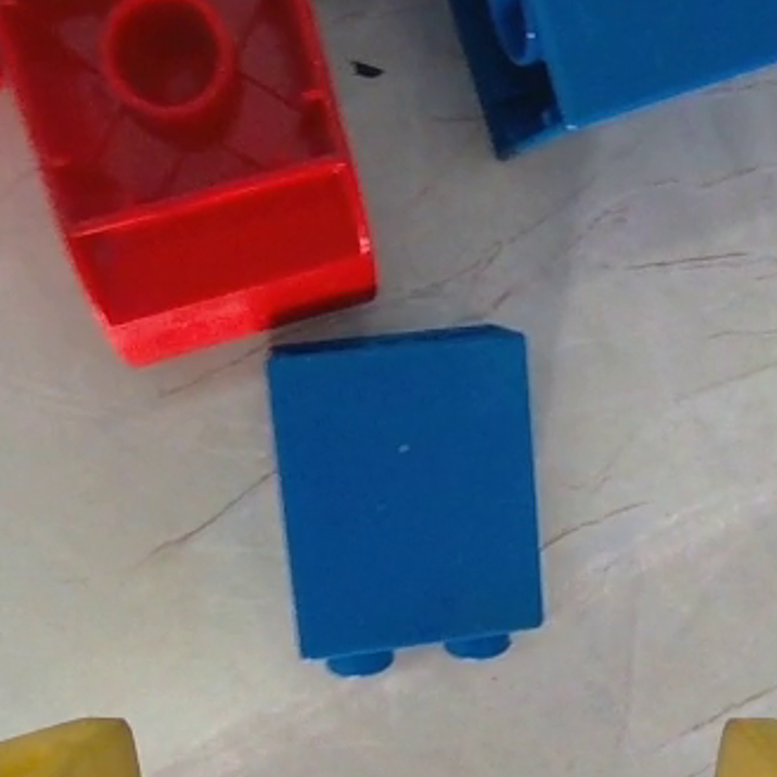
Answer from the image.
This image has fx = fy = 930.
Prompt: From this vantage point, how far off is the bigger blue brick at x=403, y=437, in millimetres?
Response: Looks like 113 millimetres.

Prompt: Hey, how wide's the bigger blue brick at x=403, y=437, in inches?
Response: Best guess: 1.2 inches.

